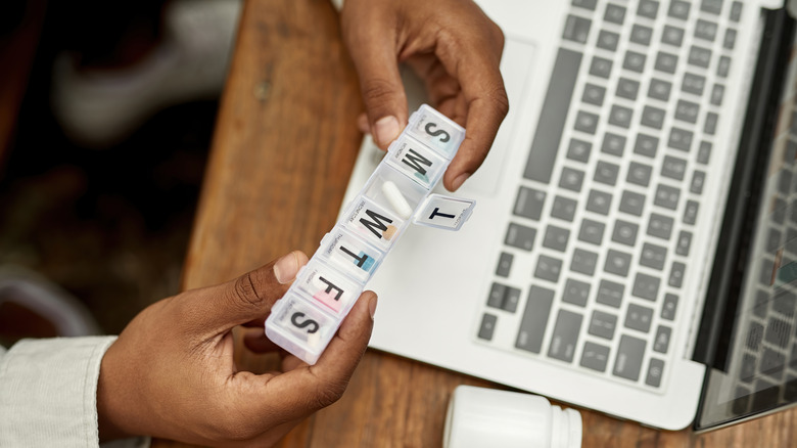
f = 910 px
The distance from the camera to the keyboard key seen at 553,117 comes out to 593 mm.
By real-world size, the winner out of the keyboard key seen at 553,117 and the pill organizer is the pill organizer.
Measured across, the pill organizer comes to 31 mm.
